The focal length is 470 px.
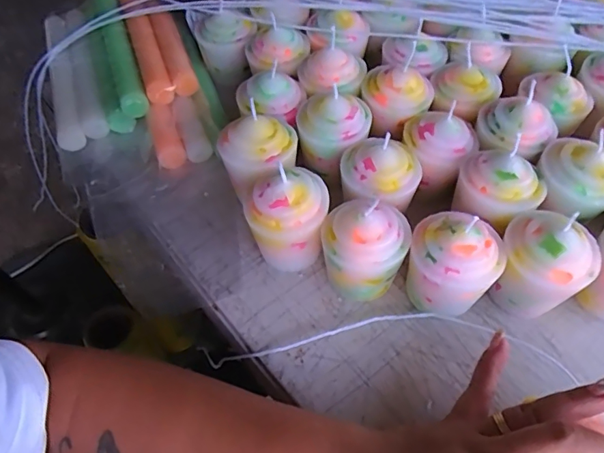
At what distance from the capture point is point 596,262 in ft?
0.93

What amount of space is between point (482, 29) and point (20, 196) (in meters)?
1.41

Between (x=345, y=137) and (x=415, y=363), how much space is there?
168 mm

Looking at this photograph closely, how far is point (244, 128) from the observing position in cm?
33.2

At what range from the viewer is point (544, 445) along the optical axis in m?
0.21

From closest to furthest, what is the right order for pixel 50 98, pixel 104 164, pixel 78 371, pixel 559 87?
pixel 78 371 → pixel 559 87 → pixel 104 164 → pixel 50 98

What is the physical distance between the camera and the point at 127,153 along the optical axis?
41.3 centimetres

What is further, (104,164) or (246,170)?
(104,164)

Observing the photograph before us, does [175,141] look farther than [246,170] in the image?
Yes

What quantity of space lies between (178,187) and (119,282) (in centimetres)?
44.0

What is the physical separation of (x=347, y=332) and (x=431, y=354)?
0.06 metres

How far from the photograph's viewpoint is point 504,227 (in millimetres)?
305

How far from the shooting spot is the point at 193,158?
1.337 ft

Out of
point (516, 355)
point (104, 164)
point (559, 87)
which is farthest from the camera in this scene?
point (104, 164)

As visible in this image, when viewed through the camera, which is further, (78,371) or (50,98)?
(50,98)

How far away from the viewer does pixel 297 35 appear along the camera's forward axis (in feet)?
1.36

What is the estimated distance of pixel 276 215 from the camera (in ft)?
0.99

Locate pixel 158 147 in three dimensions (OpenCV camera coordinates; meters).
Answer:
(-0.120, -0.067, 0.397)

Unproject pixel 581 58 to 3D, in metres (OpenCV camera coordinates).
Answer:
(0.243, -0.147, 0.401)

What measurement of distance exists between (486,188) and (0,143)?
158.4cm

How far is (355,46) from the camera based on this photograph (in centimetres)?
41.5

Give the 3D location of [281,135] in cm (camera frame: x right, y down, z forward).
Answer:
(-1.5, -6.6, 33.8)

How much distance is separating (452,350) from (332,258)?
0.350 ft
